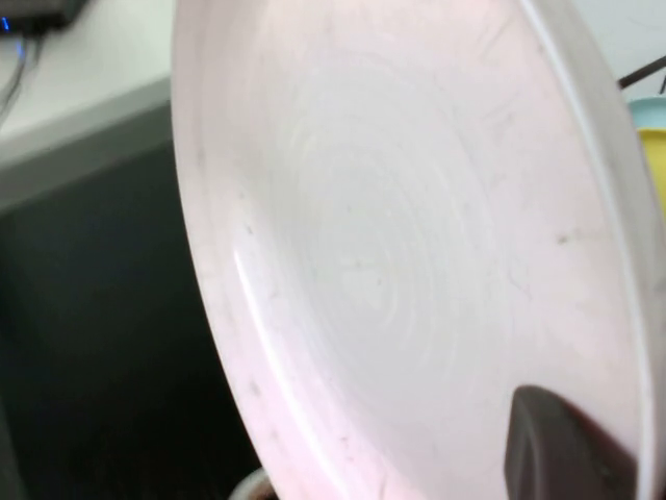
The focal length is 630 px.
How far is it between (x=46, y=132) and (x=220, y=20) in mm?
580

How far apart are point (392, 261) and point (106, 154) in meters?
0.564

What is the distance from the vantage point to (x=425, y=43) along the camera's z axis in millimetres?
132

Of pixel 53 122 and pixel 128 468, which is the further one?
pixel 53 122

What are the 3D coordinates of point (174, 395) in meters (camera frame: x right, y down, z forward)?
(-0.120, 0.101, 0.485)

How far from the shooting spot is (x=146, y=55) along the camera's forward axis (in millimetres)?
763

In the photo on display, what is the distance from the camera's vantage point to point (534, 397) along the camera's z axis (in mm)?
109

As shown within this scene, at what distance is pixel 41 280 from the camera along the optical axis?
22.27 inches

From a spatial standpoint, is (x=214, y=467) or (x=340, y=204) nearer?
(x=340, y=204)

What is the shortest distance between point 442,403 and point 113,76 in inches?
27.18

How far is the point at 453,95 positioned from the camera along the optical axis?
12.9cm

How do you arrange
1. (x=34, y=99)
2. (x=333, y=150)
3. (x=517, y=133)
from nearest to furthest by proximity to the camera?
(x=517, y=133) < (x=333, y=150) < (x=34, y=99)

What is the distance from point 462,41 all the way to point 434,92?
0.65 inches

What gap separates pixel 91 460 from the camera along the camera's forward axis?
458 mm

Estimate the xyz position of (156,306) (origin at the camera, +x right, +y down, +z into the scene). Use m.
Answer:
(-0.148, 0.037, 0.538)

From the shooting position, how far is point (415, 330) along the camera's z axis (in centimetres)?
17.1

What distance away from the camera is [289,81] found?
183 mm

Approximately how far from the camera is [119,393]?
0.490 metres

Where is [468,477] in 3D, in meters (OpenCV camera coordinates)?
(0.035, 0.054, 0.161)

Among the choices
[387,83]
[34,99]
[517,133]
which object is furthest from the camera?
[34,99]

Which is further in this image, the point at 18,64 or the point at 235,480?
the point at 18,64

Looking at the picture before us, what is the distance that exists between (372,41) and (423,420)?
0.335ft

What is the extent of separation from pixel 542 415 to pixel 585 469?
15 millimetres
